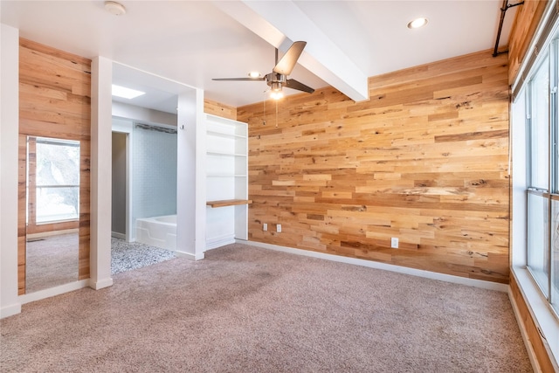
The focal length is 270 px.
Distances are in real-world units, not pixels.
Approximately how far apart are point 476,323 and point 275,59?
9.83ft

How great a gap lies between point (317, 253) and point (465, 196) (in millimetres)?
2084

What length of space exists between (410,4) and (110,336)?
11.3 feet

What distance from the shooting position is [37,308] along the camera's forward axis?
8.10 ft

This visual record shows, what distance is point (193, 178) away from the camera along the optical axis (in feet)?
13.3

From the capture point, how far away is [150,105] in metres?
5.05

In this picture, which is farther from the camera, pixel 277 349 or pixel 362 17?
pixel 362 17

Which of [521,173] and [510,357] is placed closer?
[510,357]

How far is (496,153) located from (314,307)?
250cm

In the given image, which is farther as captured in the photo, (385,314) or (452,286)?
(452,286)

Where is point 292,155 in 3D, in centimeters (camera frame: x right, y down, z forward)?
(21, -51, 441)

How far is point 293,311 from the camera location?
2438 mm

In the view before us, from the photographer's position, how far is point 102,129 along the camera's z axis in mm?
2979

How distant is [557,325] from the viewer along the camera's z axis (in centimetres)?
162

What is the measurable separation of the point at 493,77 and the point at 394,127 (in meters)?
1.09

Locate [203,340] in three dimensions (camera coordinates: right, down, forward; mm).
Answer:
(-555, 1130, 1989)

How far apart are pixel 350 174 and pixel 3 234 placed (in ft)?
12.3

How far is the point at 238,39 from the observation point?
8.59ft

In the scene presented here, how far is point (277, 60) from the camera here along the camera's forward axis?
2785 mm

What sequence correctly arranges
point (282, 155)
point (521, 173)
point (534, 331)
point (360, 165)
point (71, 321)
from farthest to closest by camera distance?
point (282, 155), point (360, 165), point (521, 173), point (71, 321), point (534, 331)

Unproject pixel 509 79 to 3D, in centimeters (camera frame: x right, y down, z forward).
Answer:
(234, -109, 276)

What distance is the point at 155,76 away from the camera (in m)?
3.52

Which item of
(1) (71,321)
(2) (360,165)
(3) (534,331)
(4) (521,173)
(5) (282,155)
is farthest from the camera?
(5) (282,155)
